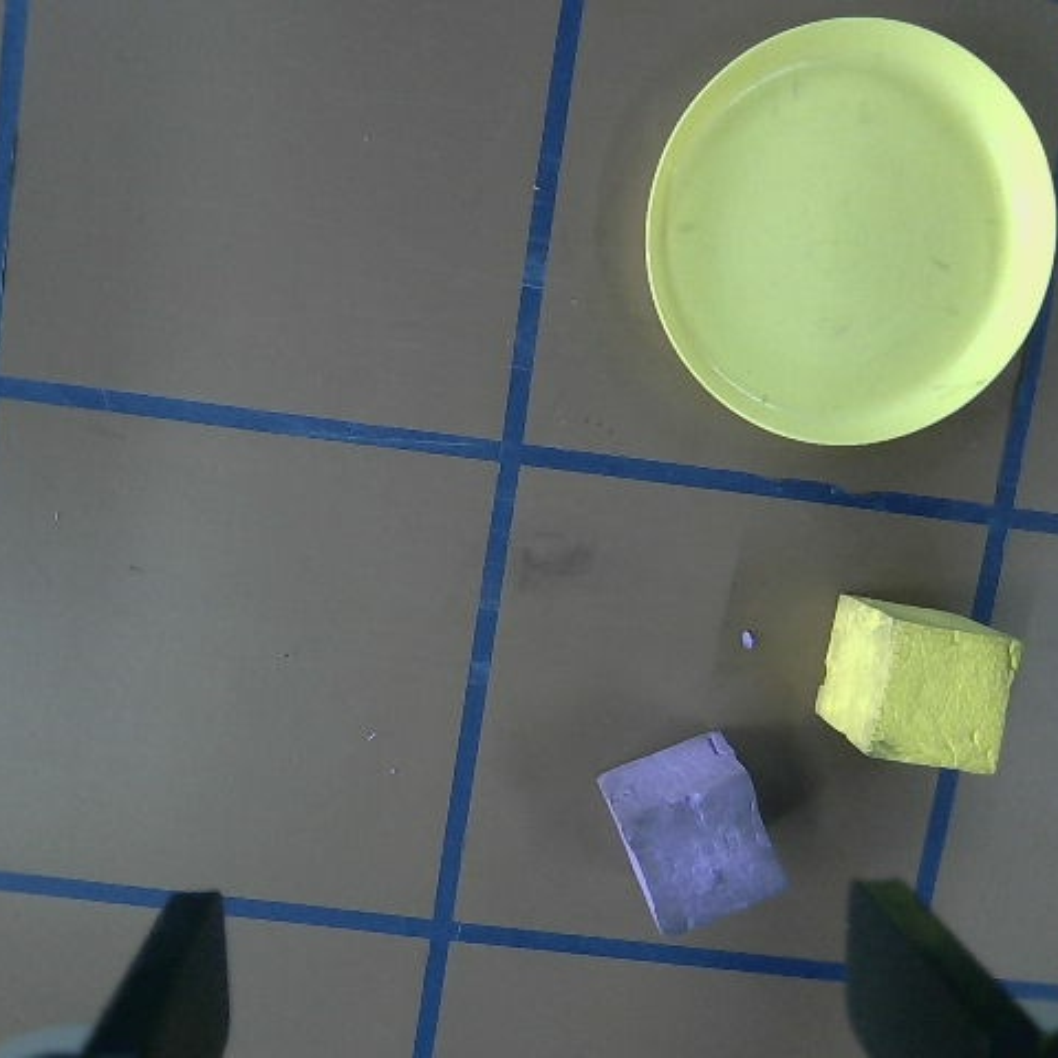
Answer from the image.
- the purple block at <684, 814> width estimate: 6.1 cm
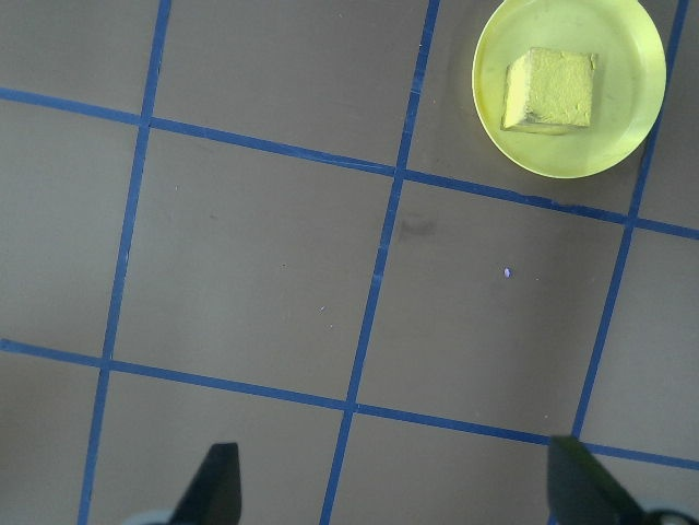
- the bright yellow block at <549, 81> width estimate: 7.5 cm
